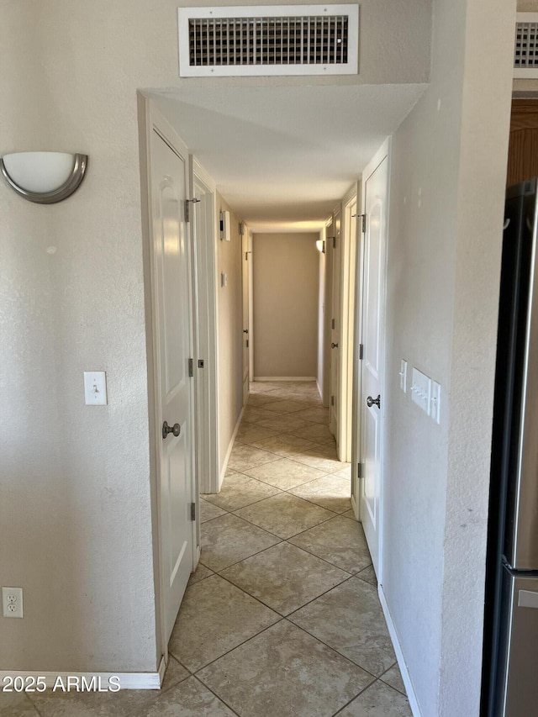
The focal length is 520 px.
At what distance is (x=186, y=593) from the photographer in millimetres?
2572

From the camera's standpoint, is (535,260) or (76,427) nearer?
(535,260)

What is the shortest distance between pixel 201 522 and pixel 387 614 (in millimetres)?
1387

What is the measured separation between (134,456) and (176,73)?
4.27ft

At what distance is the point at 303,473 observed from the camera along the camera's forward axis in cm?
417

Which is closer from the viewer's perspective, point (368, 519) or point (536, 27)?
point (536, 27)

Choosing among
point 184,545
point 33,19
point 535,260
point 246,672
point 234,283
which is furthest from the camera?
point 234,283

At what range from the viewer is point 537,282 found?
1361 mm

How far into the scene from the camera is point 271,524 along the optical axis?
3289 mm

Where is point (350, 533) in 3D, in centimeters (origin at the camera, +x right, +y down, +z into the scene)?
(50, 106, 316)

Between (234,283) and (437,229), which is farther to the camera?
(234,283)

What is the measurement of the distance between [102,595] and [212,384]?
1865 mm

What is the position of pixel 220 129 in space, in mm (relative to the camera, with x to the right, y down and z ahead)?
(-197, -933, 2119)

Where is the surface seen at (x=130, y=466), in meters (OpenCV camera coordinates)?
(-0.50, 0.39, 1.87)

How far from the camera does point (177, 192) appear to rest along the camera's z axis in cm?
231

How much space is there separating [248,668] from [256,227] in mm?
5341

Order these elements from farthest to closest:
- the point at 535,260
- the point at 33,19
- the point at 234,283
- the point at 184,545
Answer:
the point at 234,283 → the point at 184,545 → the point at 33,19 → the point at 535,260

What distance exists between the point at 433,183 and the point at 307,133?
755 millimetres

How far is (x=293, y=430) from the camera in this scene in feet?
17.5

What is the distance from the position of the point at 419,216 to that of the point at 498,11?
619mm

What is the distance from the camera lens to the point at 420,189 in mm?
1773

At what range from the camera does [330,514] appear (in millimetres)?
3434

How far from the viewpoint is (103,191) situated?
175 centimetres
